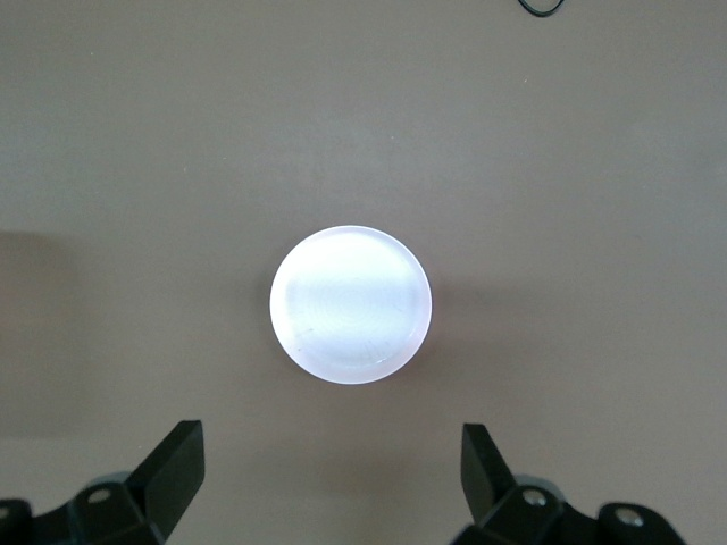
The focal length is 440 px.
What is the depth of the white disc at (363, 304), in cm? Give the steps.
Real span ≈ 18.4 cm
Edges: (270, 304), (431, 304)
Apparent span = 431 - 270 = 161 px
Distance from the camera = focal length × real span / apparent span = 440 × 18.4 / 161 = 50.3 cm
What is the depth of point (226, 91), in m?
0.49
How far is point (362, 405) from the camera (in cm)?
53.8
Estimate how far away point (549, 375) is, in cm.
53.0
